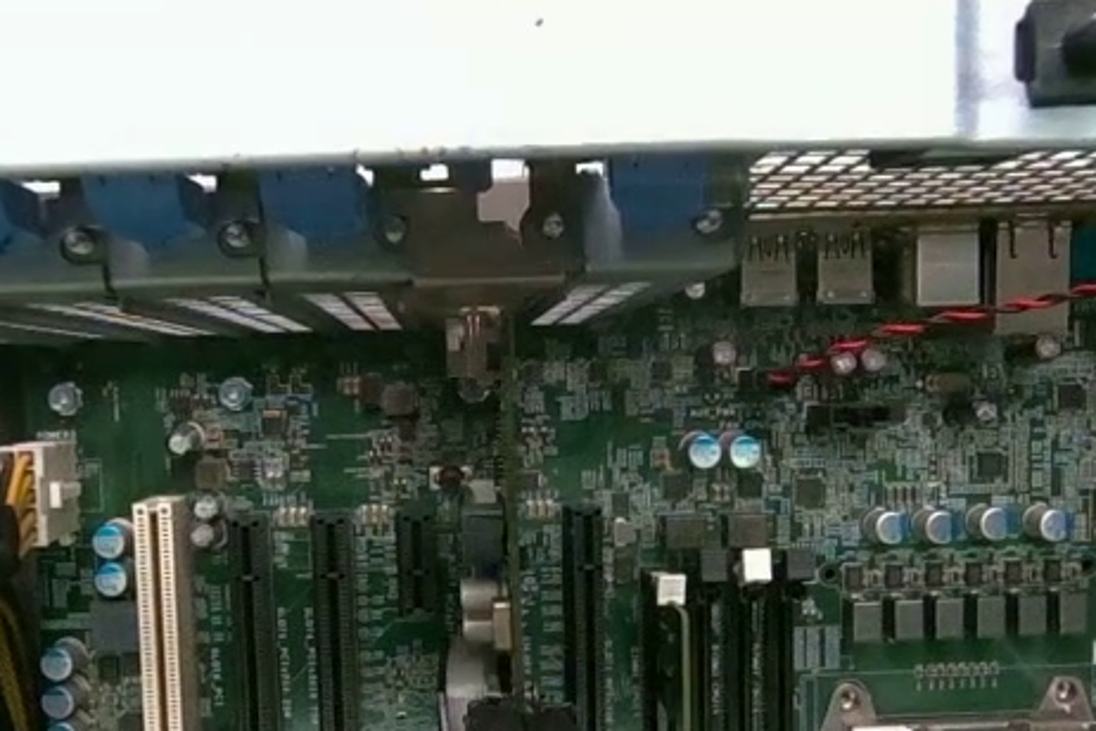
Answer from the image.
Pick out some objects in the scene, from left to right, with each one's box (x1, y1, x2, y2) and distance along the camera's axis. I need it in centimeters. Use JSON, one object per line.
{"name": "blue capacitor", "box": [38, 636, 88, 684], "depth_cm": 22.7}
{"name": "blue capacitor", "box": [90, 517, 133, 560], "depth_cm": 22.4}
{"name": "blue capacitor", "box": [93, 562, 130, 598], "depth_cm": 22.4}
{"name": "black memory slot", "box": [396, 503, 441, 617], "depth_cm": 22.5}
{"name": "blue capacitor", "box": [683, 432, 724, 470], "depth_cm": 22.6}
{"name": "blue capacitor", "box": [719, 430, 762, 470], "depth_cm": 22.6}
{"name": "blue capacitor", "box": [861, 508, 909, 546], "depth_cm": 22.7}

